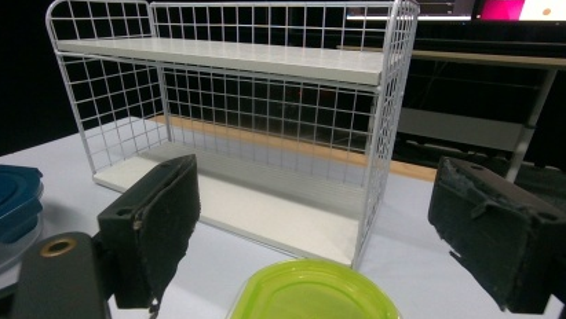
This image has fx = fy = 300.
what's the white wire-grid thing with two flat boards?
It's a small two-tier shelf rack.
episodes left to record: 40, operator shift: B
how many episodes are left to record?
40 episodes
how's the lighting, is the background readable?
The tabletop is lit well enough, but the background is mostly dark.
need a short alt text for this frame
Gripper view of a tabletop workspace
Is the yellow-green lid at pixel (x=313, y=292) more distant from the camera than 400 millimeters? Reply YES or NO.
NO
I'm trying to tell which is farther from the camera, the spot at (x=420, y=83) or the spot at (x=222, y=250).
The spot at (x=420, y=83)
